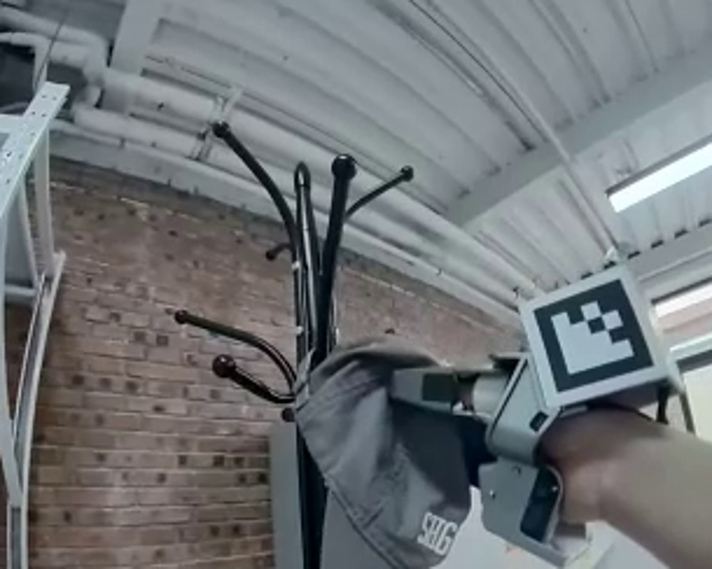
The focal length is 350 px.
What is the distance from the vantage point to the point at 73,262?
100.8 centimetres

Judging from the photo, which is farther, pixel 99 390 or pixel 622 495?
pixel 99 390

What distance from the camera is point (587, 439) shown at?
172 mm

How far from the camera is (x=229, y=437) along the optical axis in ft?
3.443

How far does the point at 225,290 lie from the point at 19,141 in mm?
949

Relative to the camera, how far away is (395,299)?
206.4 cm

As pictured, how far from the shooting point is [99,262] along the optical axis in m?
1.068

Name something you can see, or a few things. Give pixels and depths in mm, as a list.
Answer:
- rack [306, 264]: 461 mm
- cap [370, 453]: 252 mm

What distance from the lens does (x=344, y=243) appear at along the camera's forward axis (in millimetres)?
1972

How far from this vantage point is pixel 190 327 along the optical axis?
1168mm

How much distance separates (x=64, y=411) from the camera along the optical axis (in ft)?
2.495

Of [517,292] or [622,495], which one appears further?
[517,292]

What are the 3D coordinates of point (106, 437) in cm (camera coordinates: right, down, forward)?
(-73.1, 41.4, 80.0)

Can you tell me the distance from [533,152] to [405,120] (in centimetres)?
74.5

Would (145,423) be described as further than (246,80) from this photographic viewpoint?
No

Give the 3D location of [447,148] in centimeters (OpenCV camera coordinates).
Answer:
(49.3, -74.8, 195.8)

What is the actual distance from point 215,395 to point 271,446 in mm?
267

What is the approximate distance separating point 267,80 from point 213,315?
1076 millimetres
